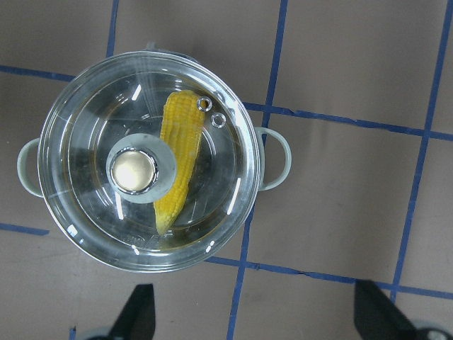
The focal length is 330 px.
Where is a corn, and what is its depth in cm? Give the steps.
Position in the image: (182, 120)
Opposite edges: (169, 228), (187, 90)
Size in pixels = √((187 - 169)² + (228 - 90)²) = 139 px
Actual size ≈ 17.5 cm
Distance from the camera = focal length · actual size / size in pixels = 330 · 17.5 / 139 = 41.5 cm
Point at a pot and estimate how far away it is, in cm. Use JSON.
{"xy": [110, 166], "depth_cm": 30.4}
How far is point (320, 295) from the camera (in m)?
0.507
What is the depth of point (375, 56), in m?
0.476
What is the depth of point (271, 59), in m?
0.478
